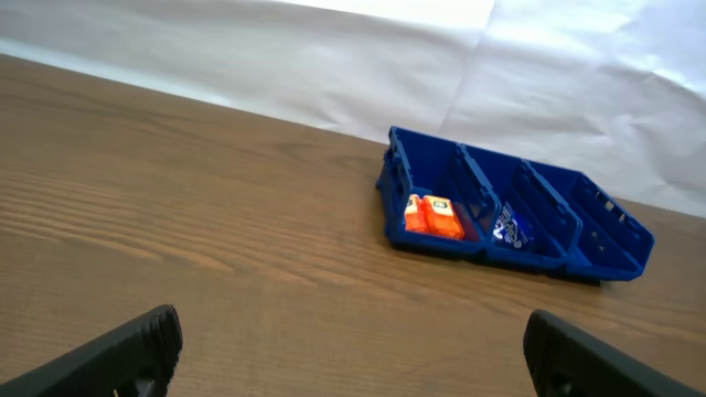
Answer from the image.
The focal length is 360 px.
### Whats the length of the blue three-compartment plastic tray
About 321 millimetres.

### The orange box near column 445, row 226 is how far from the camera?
Somewhere near 399 millimetres.

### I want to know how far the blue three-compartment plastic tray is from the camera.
About 457 millimetres from the camera.

